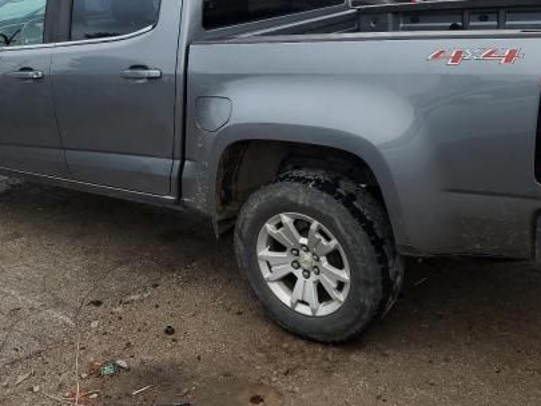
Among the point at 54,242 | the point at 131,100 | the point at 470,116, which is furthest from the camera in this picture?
the point at 54,242

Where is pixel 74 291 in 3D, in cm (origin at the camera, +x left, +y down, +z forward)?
(111, 50, 400)

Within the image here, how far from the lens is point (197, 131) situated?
134 inches

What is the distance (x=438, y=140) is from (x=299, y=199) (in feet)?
2.32

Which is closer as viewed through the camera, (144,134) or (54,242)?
(144,134)

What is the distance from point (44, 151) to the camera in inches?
166

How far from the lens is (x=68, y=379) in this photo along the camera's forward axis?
317 centimetres

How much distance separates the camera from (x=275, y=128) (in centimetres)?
306

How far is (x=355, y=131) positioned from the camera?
111 inches

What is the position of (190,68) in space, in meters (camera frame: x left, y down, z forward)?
(0.39, -0.64, 3.35)

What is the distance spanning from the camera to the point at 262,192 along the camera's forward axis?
10.7 ft

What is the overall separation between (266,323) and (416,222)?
1.11m

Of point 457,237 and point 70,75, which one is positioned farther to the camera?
point 70,75

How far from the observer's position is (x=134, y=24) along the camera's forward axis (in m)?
3.63

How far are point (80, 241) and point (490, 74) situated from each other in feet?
10.3

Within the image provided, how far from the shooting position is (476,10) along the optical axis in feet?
13.7

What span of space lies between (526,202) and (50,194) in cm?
423

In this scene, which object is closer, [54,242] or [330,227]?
[330,227]

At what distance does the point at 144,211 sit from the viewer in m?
5.21

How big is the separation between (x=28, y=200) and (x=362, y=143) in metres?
3.68

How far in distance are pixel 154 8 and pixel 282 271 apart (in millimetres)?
1478

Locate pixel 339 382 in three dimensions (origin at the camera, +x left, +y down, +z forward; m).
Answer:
(-0.29, 0.76, 3.06)

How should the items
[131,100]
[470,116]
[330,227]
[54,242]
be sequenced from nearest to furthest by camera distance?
[470,116] → [330,227] → [131,100] → [54,242]
